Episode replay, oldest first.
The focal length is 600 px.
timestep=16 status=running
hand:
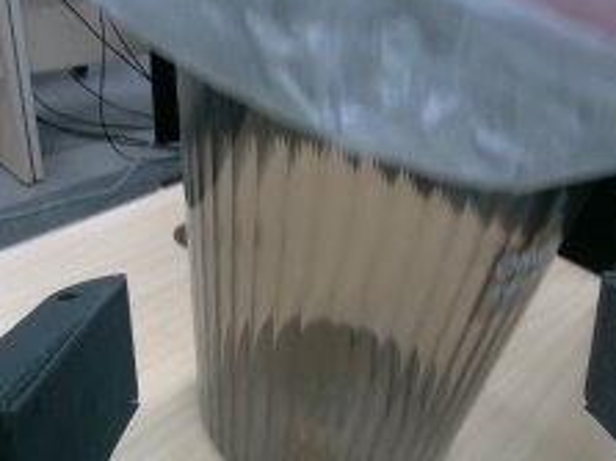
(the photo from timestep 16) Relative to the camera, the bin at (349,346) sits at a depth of 26 centimetres.
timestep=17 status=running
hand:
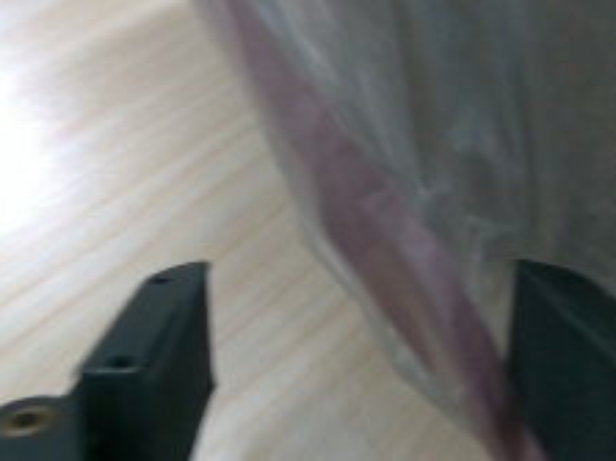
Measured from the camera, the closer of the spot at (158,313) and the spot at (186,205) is the spot at (158,313).
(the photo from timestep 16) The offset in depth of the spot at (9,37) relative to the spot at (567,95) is 140 centimetres.
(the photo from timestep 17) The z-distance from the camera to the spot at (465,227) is 13 centimetres.
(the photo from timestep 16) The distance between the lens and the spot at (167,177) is 191 centimetres.
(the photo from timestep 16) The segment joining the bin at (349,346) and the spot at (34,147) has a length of 169 centimetres.
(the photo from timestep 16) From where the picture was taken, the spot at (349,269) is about 24 centimetres away.
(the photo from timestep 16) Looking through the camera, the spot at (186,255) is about 52 centimetres away.
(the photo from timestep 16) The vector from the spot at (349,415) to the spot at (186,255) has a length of 28 centimetres.
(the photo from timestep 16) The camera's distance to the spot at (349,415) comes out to 29 centimetres.
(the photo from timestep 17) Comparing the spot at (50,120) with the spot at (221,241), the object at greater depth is the spot at (50,120).
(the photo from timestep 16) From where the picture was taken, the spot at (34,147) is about 172 centimetres away.
